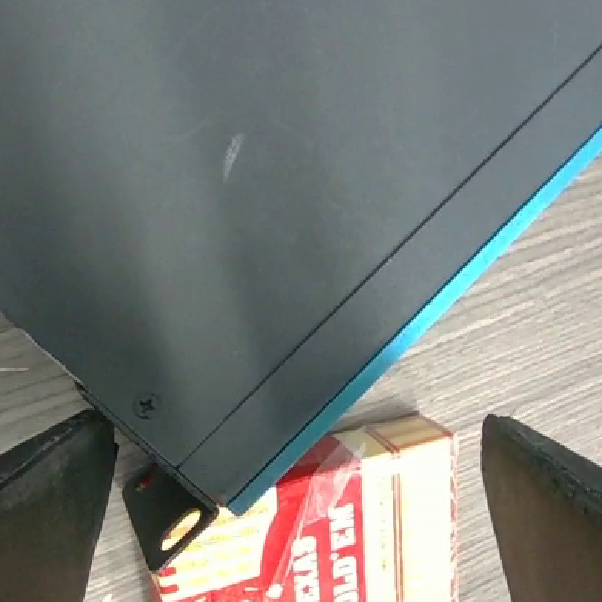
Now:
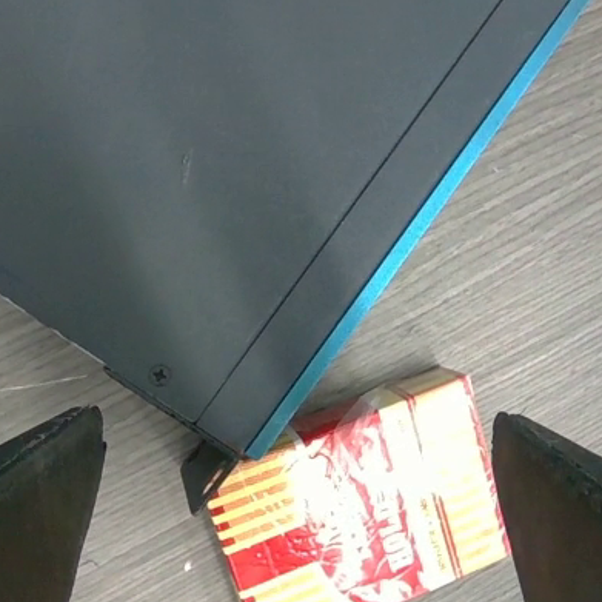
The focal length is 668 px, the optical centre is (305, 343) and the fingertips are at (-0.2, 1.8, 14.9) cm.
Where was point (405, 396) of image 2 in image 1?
[390, 447]
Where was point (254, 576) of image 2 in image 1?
out of view
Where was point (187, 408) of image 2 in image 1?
[170, 449]
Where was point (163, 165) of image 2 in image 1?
[203, 149]
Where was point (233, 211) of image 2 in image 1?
[273, 222]
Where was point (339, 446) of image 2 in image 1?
[311, 495]
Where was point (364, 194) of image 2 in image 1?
[420, 230]
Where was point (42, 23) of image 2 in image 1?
out of view
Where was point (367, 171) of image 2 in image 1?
[428, 205]
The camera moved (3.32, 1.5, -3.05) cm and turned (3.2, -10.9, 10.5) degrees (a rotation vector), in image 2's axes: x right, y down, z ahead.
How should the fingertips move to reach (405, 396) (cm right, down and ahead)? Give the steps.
Match in image 1: (390, 447)
Lens distortion: small
With the camera's turn undone = (390, 447) rotated by (-3.2, 10.9, -10.5) degrees = (547, 461)
Disparity in x = 547 − 405 = 142 px
Pixels from centre = 547 − 305 = 242 px
Depth = (focal length × move right − pixels from centre × move ahead) / disparity = (668 × 3.32 − 242 × (-3.05)) / 142 = (2217.76 − (-738.1)) / 142 = 2955.86 / 142 = 20.8 cm
Right of the camera = (x − centre x) × depth / focal length = (405 − 305) × 20.8 / 668 = 3.1 cm
Down from the camera = (y − centre y) × depth / focal length = (396 − 343) × 20.8 / 668 = 1.7 cm
From the fingertips = (right, down, depth) − fingertips = (3.1, 1.7, 20.8) − (-0.2, 1.8, 14.9) = (3.3, -0.1, 5.9) cm
Between the fingers? no
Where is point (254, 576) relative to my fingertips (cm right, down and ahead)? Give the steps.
Match in image 1: out of view, so can't triangulate
Depth by eye ≈ 20.2 cm
Right of the camera = (x − centre x) × depth / focal length = (254 − 305) × 20.2 / 668 = -1.5 cm
Down from the camera = (y − centre y) × depth / focal length = (576 − 343) × 20.2 / 668 = 7.0 cm
From the fingertips = (right, down, depth) − fingertips = (-1.5, 7.0, 20.2) − (-0.2, 1.8, 14.9) = (-1.3, 5.2, 5.3) cm
Between the fingers? no
